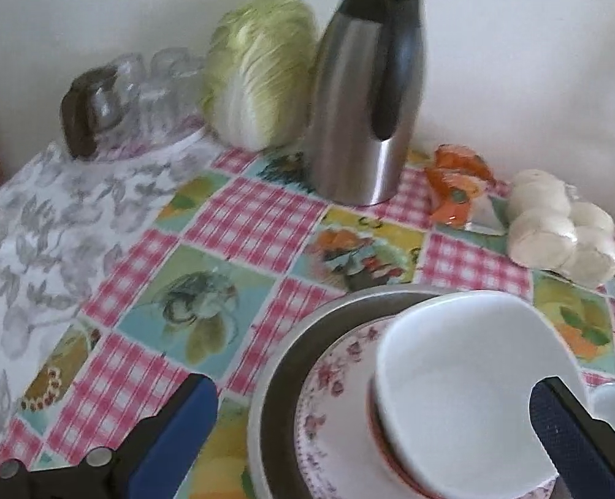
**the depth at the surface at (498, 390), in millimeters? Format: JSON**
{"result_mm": 186}

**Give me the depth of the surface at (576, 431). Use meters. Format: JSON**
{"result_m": 0.066}

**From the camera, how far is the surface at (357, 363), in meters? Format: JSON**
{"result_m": 0.257}

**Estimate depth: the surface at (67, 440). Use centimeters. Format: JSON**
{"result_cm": 23.6}

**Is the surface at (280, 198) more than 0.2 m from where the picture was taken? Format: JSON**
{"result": true}

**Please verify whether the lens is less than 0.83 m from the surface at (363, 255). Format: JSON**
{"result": true}

